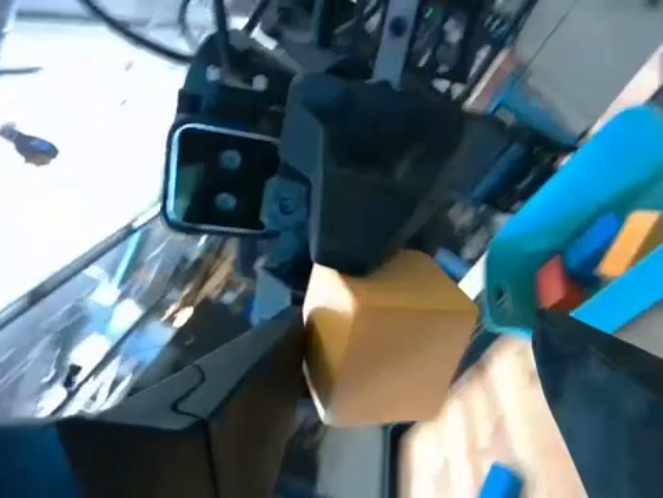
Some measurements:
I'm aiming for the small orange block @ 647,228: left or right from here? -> Right.
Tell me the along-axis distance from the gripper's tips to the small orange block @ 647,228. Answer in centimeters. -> 23.9cm.
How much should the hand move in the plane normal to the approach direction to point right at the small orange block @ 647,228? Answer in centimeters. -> 19.5cm to the right, then 4.6cm down.
